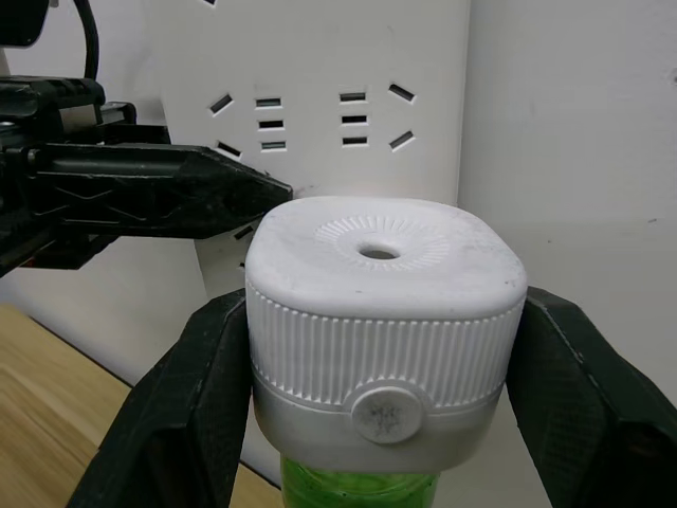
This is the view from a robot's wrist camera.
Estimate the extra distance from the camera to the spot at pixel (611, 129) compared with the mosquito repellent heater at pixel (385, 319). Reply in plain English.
by 5.2 centimetres
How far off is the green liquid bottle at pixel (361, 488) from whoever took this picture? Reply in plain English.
The green liquid bottle at pixel (361, 488) sits about 9.2 centimetres away.
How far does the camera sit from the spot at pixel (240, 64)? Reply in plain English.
I'd estimate 11.6 centimetres.
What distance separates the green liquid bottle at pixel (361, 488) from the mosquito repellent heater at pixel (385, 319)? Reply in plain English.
approx 4.8 centimetres
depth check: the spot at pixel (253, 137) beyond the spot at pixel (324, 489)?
Yep
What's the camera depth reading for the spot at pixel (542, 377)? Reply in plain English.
Estimated at 7.6 centimetres.
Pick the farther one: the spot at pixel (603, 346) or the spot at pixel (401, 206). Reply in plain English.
The spot at pixel (401, 206) is the more distant one.
